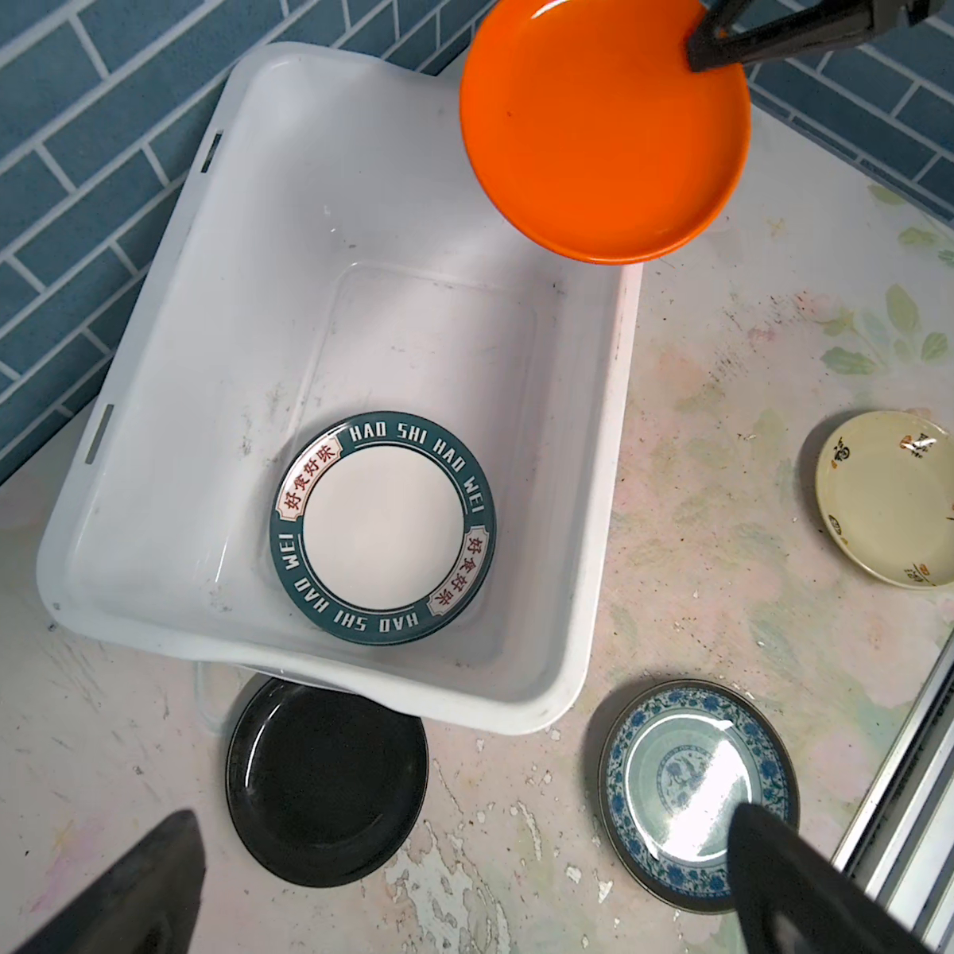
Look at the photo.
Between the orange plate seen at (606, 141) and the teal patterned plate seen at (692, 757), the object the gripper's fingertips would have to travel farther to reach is the teal patterned plate.
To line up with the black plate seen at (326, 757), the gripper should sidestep left.
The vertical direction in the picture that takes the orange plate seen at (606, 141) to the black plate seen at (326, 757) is down.
